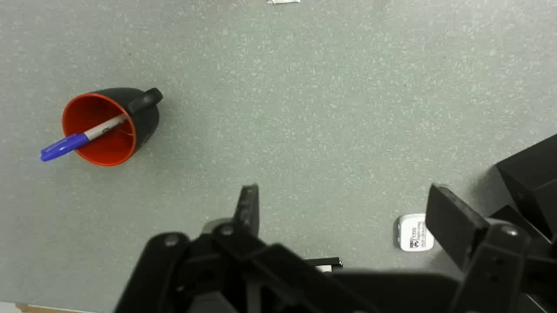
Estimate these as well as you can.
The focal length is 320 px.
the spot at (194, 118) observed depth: 44 centimeters
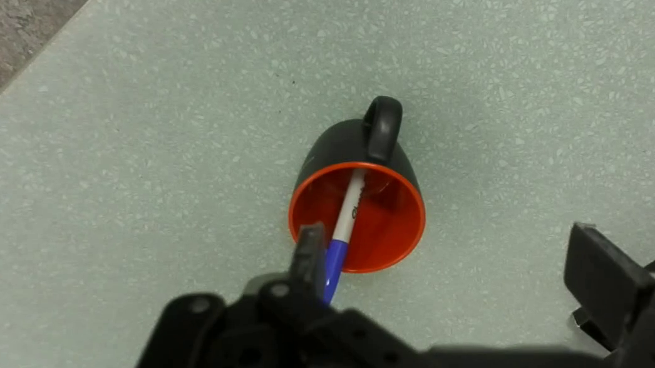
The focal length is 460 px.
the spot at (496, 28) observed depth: 31 centimeters
